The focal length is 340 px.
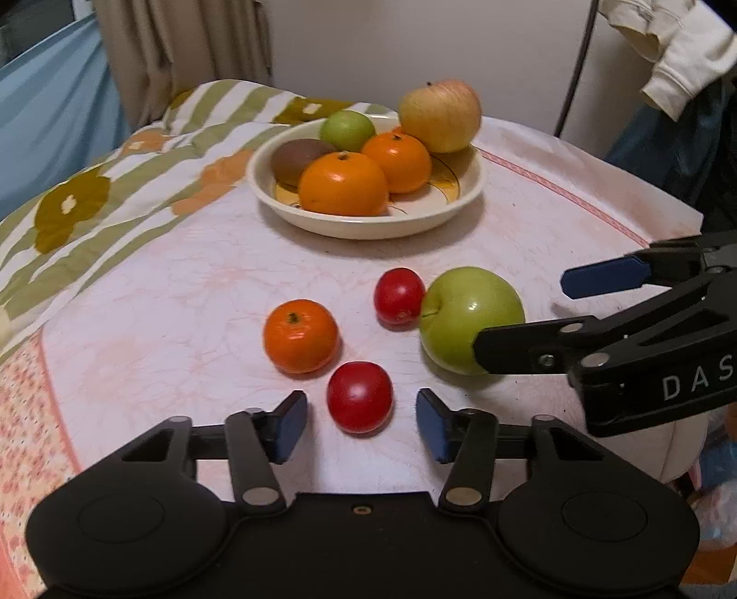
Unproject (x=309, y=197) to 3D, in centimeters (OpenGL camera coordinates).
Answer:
(-3.4, 7.9, -21.0)

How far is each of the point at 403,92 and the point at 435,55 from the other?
180 millimetres

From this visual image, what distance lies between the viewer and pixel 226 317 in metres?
0.201

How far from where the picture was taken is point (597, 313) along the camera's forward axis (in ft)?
0.663

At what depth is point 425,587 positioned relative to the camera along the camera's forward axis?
0.130ft

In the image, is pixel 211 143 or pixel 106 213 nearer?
pixel 106 213

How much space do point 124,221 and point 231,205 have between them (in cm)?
48.3

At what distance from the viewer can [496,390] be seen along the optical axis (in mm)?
171

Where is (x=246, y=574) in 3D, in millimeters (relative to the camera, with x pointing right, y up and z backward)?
(-18, -40, -41)

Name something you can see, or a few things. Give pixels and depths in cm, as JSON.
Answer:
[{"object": "small orange", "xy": [300, 334], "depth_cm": 16.1}, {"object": "bowl", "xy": [369, 226], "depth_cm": 20.4}, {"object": "red fruit", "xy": [359, 403], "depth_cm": 14.7}, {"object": "green apple", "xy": [465, 309], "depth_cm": 14.9}, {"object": "worktop", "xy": [530, 221], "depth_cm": 26.1}]

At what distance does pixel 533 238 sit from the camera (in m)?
0.247

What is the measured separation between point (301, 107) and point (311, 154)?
2.411 feet

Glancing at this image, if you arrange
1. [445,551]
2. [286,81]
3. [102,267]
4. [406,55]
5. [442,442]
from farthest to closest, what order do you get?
1. [286,81]
2. [406,55]
3. [102,267]
4. [442,442]
5. [445,551]

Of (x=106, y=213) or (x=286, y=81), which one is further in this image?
(x=286, y=81)

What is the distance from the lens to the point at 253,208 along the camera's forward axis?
267mm

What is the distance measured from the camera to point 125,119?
0.918 metres

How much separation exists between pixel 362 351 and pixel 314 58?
127.0 centimetres

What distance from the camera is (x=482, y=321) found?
147 millimetres
